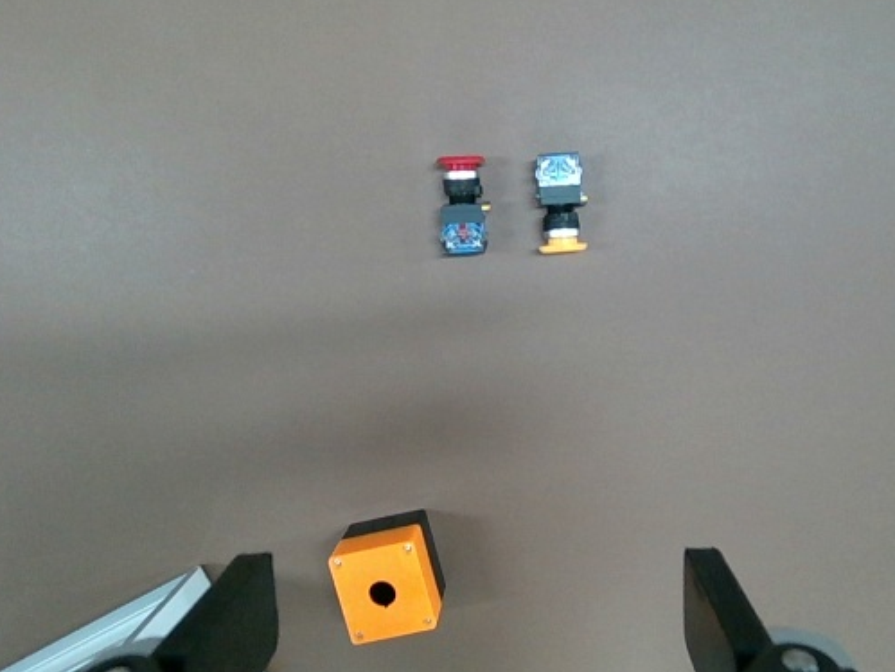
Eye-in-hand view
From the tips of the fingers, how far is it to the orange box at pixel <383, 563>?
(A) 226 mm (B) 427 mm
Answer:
(B) 427 mm
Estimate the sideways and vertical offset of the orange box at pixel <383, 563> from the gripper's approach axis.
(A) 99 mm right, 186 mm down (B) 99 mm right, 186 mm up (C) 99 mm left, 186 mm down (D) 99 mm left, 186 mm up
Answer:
(C) 99 mm left, 186 mm down
